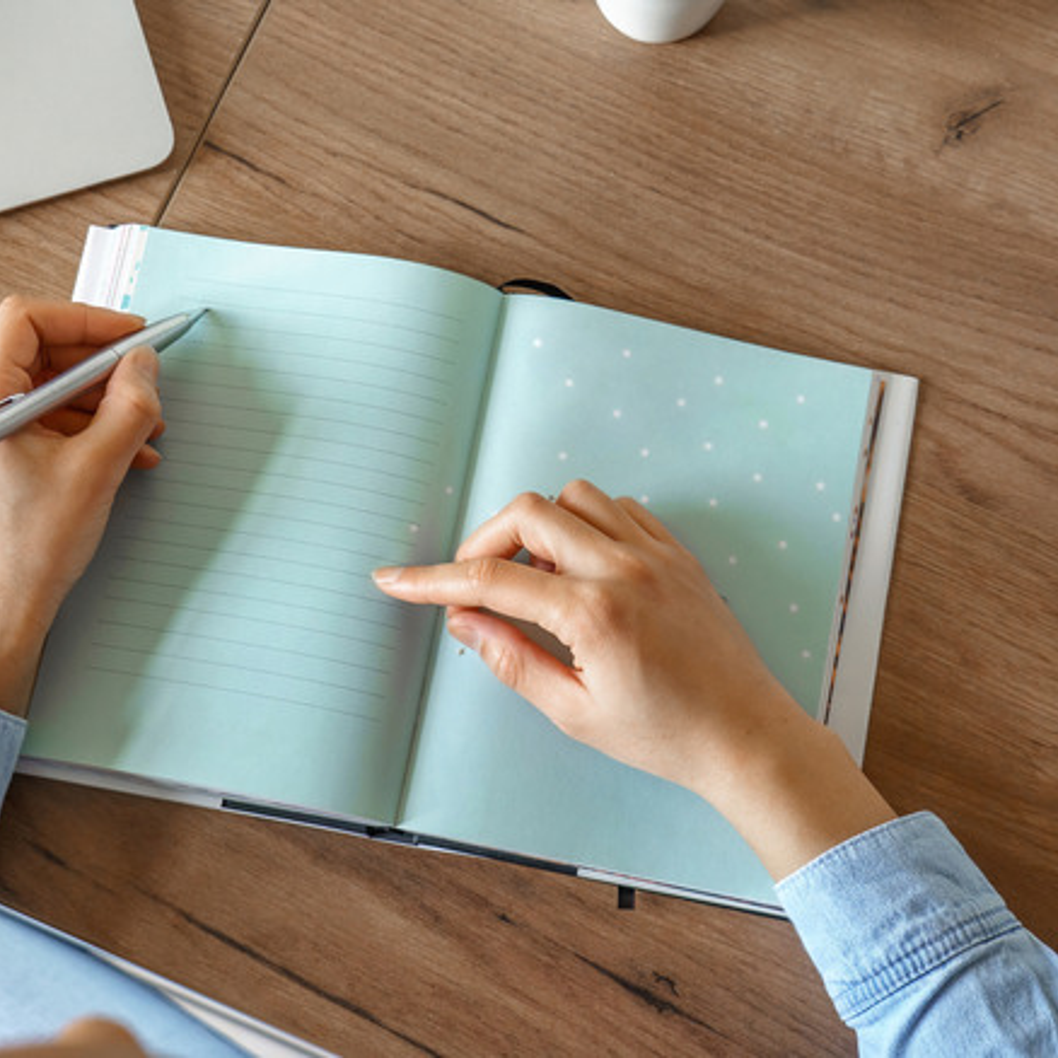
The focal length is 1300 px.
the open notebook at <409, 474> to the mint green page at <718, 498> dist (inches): 5
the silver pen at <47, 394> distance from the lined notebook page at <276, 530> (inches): 4
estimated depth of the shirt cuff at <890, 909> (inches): 18
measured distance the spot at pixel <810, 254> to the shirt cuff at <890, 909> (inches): 10
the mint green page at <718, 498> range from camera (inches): 20
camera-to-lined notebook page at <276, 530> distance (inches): 19
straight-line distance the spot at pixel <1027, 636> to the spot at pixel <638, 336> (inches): 8
